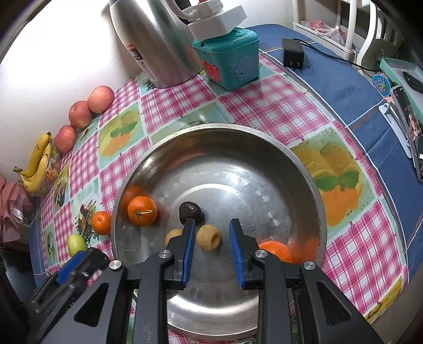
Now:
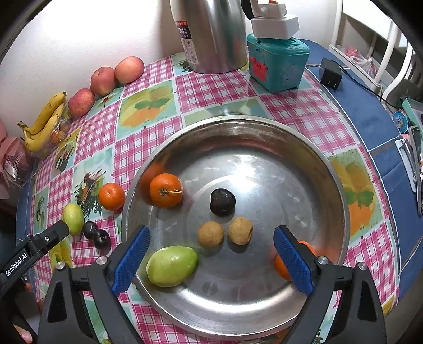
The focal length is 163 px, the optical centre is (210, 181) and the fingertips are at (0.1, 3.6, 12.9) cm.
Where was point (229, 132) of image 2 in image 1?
[188, 144]
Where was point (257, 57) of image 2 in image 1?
[206, 59]
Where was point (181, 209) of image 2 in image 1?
[159, 225]
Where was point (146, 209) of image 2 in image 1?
[130, 230]
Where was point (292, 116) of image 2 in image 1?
[253, 110]
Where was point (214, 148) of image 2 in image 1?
[179, 162]
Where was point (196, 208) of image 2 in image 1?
[172, 222]
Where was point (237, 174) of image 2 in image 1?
[203, 184]
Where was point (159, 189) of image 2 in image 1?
[133, 212]
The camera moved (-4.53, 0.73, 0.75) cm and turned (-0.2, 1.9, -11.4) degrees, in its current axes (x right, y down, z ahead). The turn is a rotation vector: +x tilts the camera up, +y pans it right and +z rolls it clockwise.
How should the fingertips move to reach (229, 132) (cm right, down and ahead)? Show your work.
In image 1: (188, 144)
Lens distortion: small
With the camera's turn undone = (188, 144) rotated by (0.2, -1.9, 11.4) degrees = (190, 139)
Shift in x = 190 - 229 = -39 px
Pixels from centre = 190 - 210 = -20 px
Depth = (focal length * move right - pixels from centre * move ahead) / shift = (163 * (-4.53) - (-20) * 0.75) / (-39) = (-738.39 - (-15)) / (-39) = -723.39 / (-39) = 18.5 cm
Right of the camera ~ 2.2 cm
Down from the camera ~ -5.9 cm
Offset = (right, down, depth) - fingertips = (2.2, -5.9, 18.5) - (0.1, 3.6, 12.9) = (2.1, -9.5, 5.6) cm
Would closing now pinch that exact spot? no
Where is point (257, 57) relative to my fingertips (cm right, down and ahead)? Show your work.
In image 1: (206, 59)
Lens distortion: too large to triangulate
Estimated depth ~ 17.8 cm
Right of the camera ~ 6.8 cm
Down from the camera ~ -18.2 cm
Offset = (right, down, depth) - fingertips = (6.8, -18.2, 17.8) - (0.1, 3.6, 12.9) = (6.7, -21.8, 4.9) cm
Would closing now pinch that exact spot? no
